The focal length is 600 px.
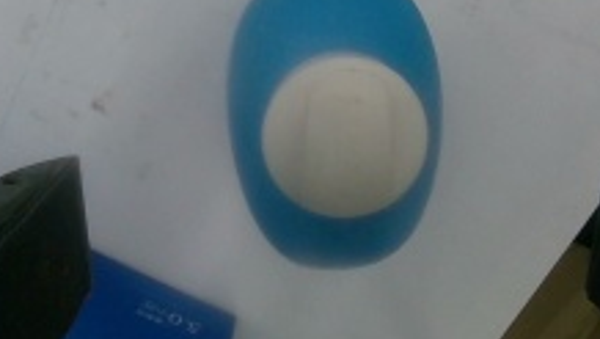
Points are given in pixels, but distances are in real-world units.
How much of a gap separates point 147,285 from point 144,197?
0.048 metres

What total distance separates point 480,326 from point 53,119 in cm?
26.3

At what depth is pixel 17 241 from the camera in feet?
0.252

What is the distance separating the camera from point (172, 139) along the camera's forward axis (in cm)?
31.2

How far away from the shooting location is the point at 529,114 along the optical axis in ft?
1.028

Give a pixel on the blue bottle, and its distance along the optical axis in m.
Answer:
(334, 111), 0.108 m

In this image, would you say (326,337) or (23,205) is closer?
(23,205)

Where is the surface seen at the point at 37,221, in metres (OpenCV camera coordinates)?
(-0.037, 0.007, 0.082)

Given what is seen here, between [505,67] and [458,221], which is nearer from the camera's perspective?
[505,67]

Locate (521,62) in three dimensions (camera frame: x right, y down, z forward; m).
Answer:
(0.112, -0.055, 0.305)

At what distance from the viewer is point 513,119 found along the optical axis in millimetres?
314

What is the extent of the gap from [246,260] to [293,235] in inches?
7.74

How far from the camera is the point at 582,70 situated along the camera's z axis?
30.7 cm

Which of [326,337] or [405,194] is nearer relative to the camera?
[405,194]

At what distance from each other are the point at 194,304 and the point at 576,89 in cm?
23.2

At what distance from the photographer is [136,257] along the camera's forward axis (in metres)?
0.331

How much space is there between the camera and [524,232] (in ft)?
1.093

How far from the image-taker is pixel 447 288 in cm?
34.2
